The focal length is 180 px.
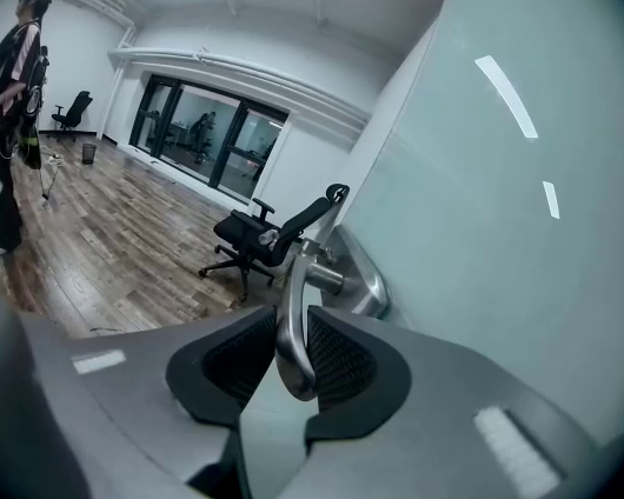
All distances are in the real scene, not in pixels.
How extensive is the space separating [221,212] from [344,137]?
186.1 cm

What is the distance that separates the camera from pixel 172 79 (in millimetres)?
1586

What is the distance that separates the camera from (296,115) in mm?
1847

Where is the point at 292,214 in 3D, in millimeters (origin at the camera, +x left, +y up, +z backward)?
(257, 461, -2318)

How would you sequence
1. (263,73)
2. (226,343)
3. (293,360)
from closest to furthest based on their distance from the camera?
(226,343) < (293,360) < (263,73)

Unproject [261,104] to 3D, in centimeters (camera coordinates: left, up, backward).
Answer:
(66.1, 197.1, -187.9)

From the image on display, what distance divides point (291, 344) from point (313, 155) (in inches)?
90.45

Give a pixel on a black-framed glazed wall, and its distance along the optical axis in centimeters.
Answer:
(207, 146), 214.6 centimeters

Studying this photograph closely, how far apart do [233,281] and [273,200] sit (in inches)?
50.99

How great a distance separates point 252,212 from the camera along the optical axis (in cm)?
232.9

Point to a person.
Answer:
[7, 93]

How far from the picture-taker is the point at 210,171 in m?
2.29

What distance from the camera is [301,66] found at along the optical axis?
1477 mm

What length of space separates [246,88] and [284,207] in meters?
1.73

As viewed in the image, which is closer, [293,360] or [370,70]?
[293,360]

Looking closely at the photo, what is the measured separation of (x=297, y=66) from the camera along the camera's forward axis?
1474 mm

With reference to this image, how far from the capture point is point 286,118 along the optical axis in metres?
1.95

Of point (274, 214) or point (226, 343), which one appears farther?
point (274, 214)

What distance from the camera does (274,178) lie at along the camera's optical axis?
2153mm
